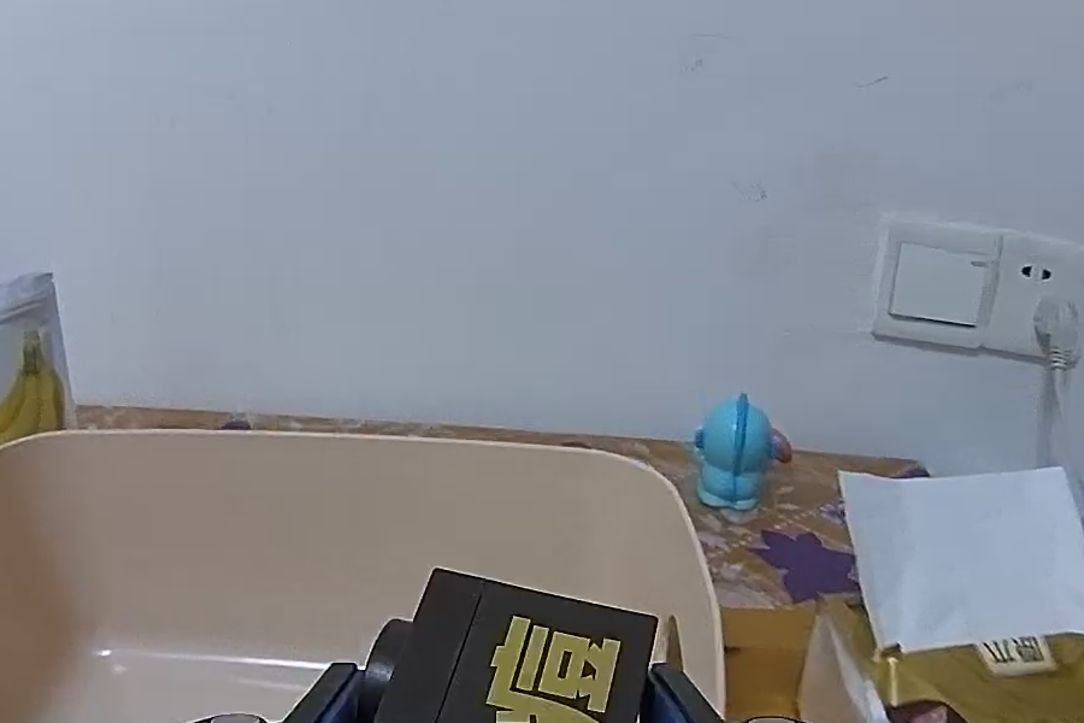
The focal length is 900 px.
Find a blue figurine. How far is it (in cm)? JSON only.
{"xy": [738, 442], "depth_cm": 51.0}
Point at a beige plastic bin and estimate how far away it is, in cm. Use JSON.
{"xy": [155, 579], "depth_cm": 38.2}
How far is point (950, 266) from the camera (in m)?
0.541
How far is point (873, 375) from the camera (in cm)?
58.8
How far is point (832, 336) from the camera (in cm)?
58.0
